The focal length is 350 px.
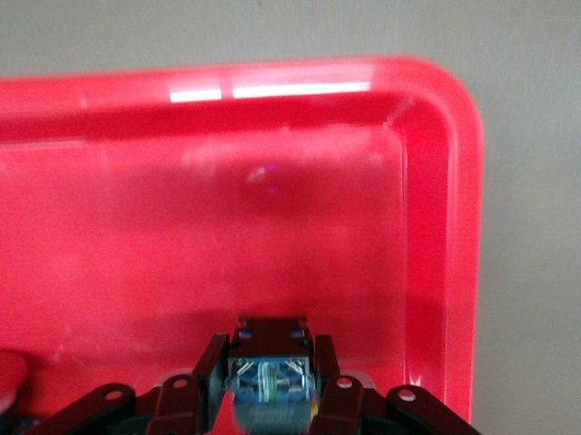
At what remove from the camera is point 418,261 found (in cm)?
17.7

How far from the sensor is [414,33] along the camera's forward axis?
16.1cm

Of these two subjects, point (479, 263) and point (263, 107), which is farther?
point (479, 263)

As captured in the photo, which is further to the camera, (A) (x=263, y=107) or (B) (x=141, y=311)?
(B) (x=141, y=311)

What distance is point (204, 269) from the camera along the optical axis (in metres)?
0.178

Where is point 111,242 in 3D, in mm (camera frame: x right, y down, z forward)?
(-90, 10, 174)

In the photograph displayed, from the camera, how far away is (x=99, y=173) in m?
0.167

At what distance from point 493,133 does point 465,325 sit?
9.4cm

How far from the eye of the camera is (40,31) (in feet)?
0.510

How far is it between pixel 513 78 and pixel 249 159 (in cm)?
13.3

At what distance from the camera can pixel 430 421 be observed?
0.313 ft

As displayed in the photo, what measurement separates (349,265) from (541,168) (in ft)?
0.357

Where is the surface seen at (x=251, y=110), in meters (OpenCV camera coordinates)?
(-0.018, -0.048, 0.152)

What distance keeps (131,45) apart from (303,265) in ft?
0.429

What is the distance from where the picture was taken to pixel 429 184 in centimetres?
16.3

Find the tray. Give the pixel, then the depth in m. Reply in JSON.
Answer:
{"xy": [273, 182], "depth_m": 0.171}

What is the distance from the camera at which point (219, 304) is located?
0.598 feet

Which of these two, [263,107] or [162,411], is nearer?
[162,411]
